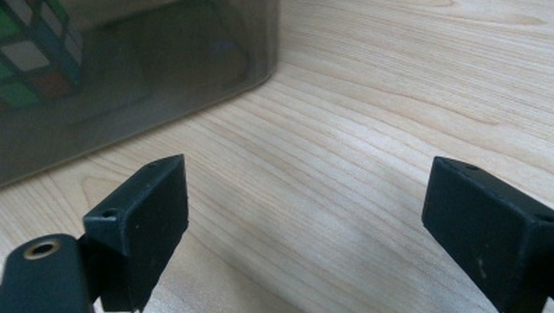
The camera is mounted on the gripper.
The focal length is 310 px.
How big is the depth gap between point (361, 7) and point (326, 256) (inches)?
3.7 in.
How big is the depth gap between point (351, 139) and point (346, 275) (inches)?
1.4 in.
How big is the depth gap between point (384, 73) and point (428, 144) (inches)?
1.2 in.
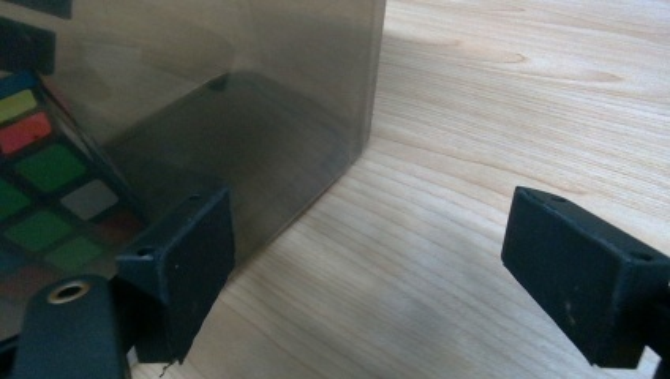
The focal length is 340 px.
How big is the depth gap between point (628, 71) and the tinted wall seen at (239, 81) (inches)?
3.8 in.
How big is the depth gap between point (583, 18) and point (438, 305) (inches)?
4.4 in.
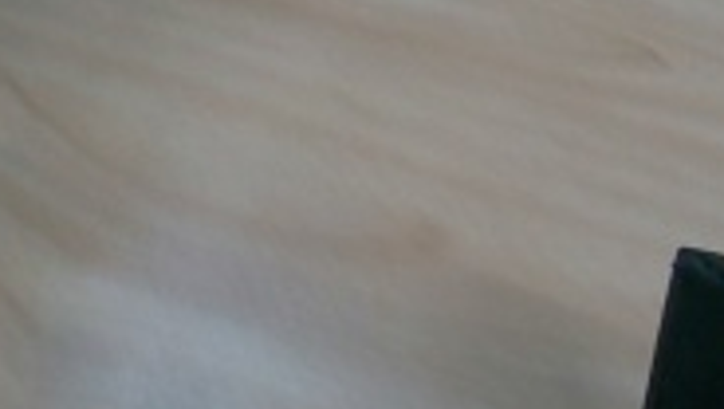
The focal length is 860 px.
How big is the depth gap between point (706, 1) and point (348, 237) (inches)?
1.9 in.
